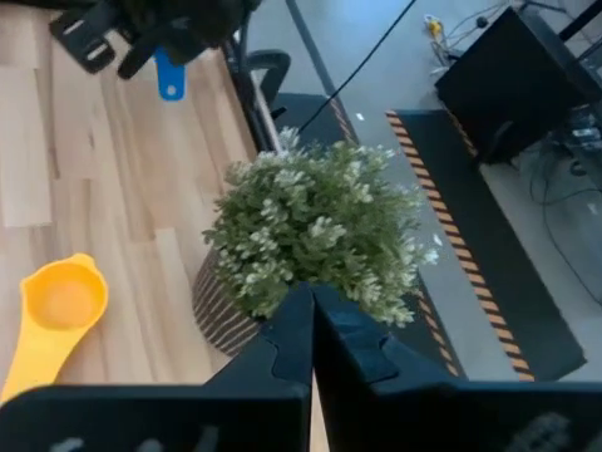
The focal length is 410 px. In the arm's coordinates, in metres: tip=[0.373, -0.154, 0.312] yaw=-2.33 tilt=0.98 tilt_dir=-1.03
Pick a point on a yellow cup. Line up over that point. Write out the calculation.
Yellow cup: at (65, 290)
Where the gripper would land: (152, 427)
Gap right in the image ~ -0.098 m
Gap up in the image ~ 0.106 m
Image right, in the arm's axes = (cos(yaw), sin(yaw)) = (cos(-2.33), sin(-2.33)) = (-0.688, -0.725)
Image up, in the arm's axes = (-sin(yaw), cos(yaw)) = (0.725, -0.688)
Move = gap right * image right + gap up * image up = -0.098 * (-0.688, -0.725) + 0.106 * (0.725, -0.688) = (0.144, -0.002) m
Goal = tip + move = (0.373, -0.154) + (0.144, -0.002) = (0.517, -0.156) m
Distance to move = sqrt(0.144**2 + (-0.002)**2) = 0.144 m
Lined up before moving (within 0.02 m)? 0.144 >= 0.02, so no
